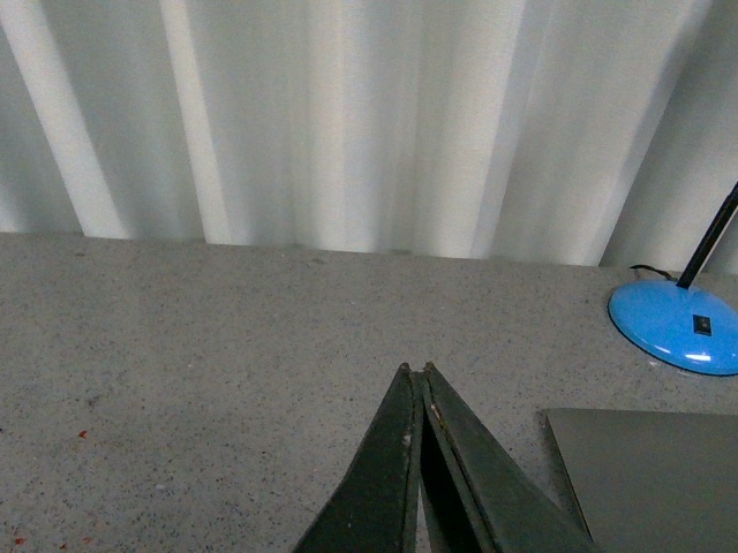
the depth at the point at 468,290? Use a full sentence.
=> In camera coordinates, the point at 468,290 has a depth of 52.0 cm.
From the camera, how far is the point at 736,122? Use a full sentence.
=> Along the camera's viewing axis, the point at 736,122 is 47.8 cm out.
If I'm looking through this camera, how far away is the point at 723,225? Use a full sentence.
=> The point at 723,225 lies at roughly 45.1 cm from the camera.
Work out how far the point at 290,394 is from the camera's viewpoint. Use a full sentence.
=> Looking through the camera, the point at 290,394 is about 38.4 cm away.
